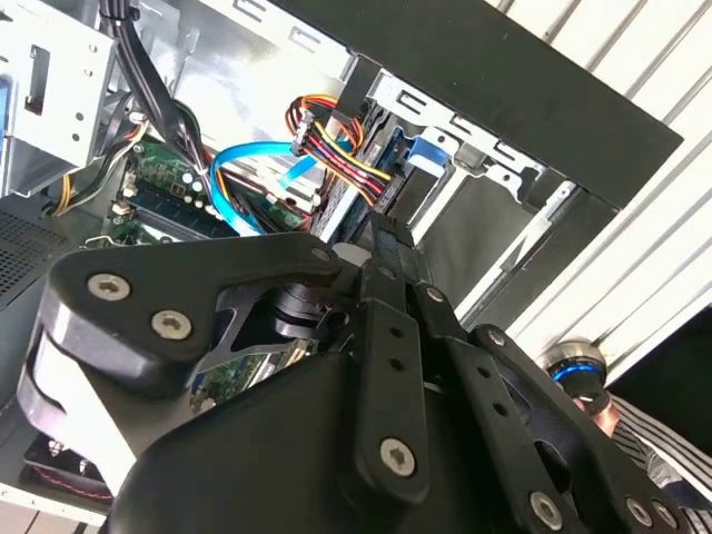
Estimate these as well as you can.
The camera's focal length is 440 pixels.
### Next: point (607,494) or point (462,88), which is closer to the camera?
point (607,494)

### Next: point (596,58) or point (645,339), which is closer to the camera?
point (596,58)

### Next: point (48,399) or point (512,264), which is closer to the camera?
point (48,399)

